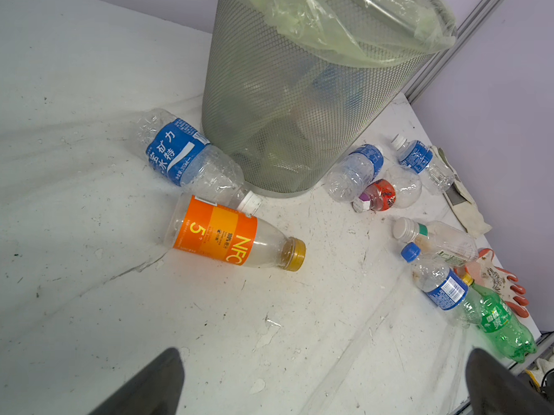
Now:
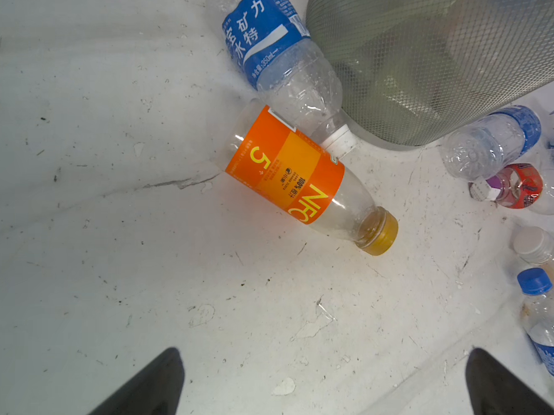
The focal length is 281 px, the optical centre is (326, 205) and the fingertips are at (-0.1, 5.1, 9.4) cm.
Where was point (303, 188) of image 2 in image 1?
[232, 239]
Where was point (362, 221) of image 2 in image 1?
[280, 250]
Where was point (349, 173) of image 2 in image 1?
[263, 221]
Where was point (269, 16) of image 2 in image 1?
[179, 139]
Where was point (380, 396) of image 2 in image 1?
[330, 369]
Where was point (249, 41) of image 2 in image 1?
[169, 157]
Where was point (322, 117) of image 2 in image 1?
[232, 190]
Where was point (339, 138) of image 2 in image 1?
[248, 201]
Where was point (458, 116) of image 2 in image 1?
[323, 165]
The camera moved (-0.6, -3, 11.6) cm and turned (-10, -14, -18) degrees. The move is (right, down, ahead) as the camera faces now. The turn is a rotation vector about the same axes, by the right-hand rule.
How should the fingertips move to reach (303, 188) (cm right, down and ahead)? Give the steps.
Match in image 1: (232, 239)
Lens distortion: small, but non-square pixels can throw off triangulation
Depth by eye: about 20.6 cm
Right of the camera = (x - centre x) * depth / focal length = (303 - 326) * 20.6 / 281 = -1.7 cm
Down from the camera = (y - centre y) * depth / focal length = (188 - 205) * 20.6 / 281 = -1.2 cm
From the fingertips = (right, down, depth) - fingertips = (-1.7, -1.2, 20.6) - (-0.1, 5.1, 9.4) = (-1.6, -6.3, 11.2) cm
Between the fingers? no
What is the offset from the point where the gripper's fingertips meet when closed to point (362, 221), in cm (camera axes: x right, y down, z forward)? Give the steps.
Match in image 1: (280, 250)
Lens distortion: small, but non-square pixels can throw off triangulation
Depth by eye: about 24.0 cm
Right of the camera = (x - centre x) * depth / focal length = (362 - 326) * 24.0 / 281 = 3.1 cm
Down from the camera = (y - centre y) * depth / focal length = (221 - 205) * 24.0 / 281 = 1.4 cm
From the fingertips = (right, down, depth) - fingertips = (3.1, 1.4, 24.0) - (-0.1, 5.1, 9.4) = (3.2, -3.7, 14.6) cm
Between the fingers? no
